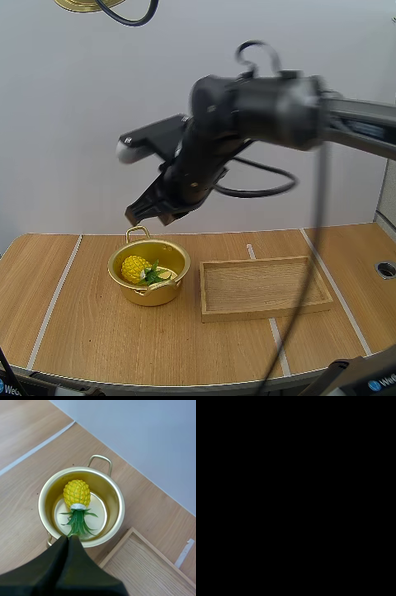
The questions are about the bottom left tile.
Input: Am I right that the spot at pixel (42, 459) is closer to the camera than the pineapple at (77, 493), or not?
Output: No
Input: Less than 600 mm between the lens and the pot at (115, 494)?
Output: Yes
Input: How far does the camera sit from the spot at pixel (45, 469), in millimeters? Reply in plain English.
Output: The z-distance from the camera to the spot at pixel (45, 469) is 397 mm.
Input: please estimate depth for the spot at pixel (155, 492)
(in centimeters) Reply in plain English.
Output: The camera sees the spot at pixel (155, 492) at a depth of 42.4 cm.
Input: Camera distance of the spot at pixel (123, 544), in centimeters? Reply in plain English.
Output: The distance from the camera to the spot at pixel (123, 544) is 34.5 cm.
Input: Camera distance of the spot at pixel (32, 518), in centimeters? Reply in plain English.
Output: Relative to the camera, the spot at pixel (32, 518) sits at a depth of 34.2 cm.
